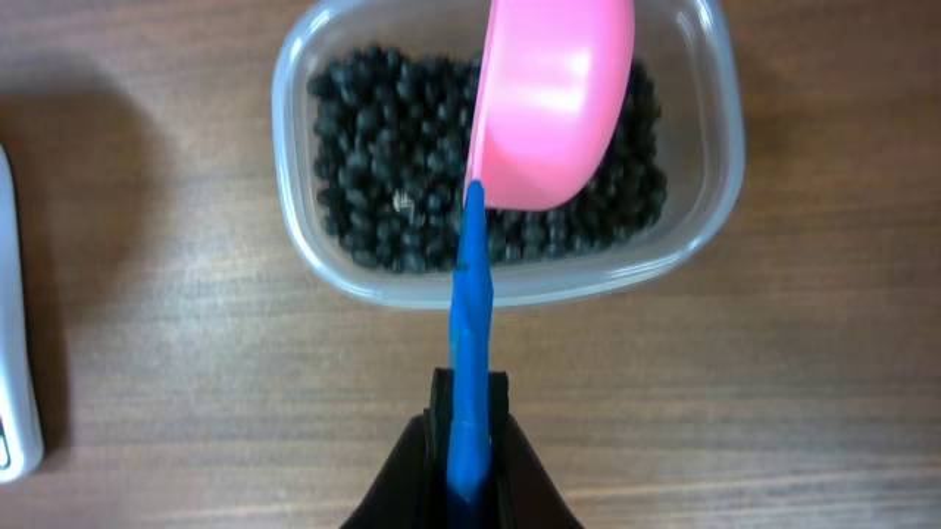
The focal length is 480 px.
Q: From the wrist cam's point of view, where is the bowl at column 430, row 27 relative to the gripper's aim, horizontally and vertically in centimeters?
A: 1.9 centimetres to the left, then 8.0 centimetres up
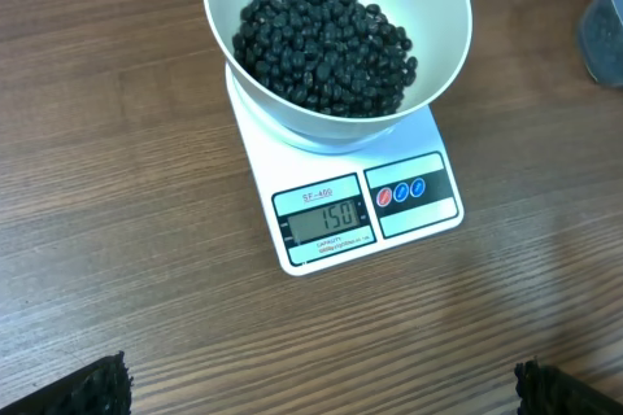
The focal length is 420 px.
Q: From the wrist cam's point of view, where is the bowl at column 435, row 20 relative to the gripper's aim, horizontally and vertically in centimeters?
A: 7.2 centimetres to the right, then 7.8 centimetres up
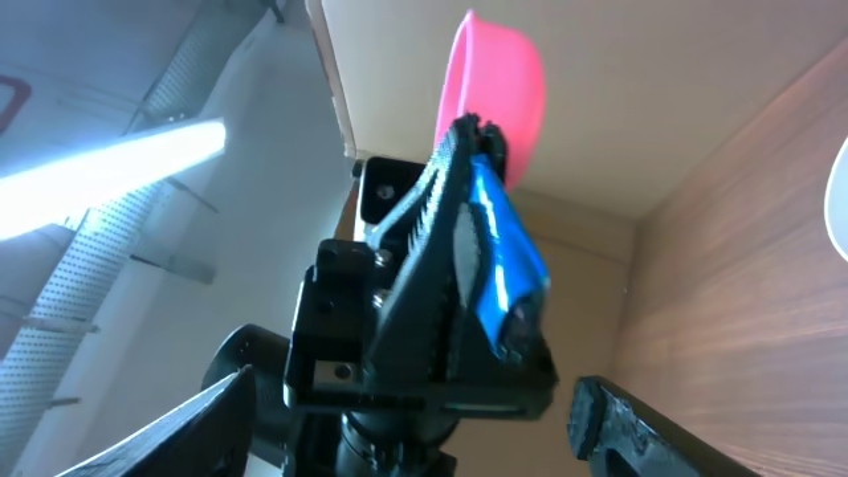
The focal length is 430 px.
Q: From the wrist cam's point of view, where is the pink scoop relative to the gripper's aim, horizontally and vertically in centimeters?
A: 2.4 centimetres to the right, then 5.7 centimetres up
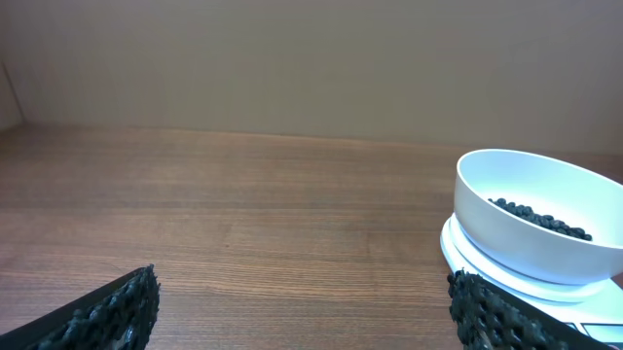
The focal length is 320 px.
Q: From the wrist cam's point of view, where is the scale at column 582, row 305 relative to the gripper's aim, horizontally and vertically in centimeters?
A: 23.8 centimetres to the right, then 15.2 centimetres down
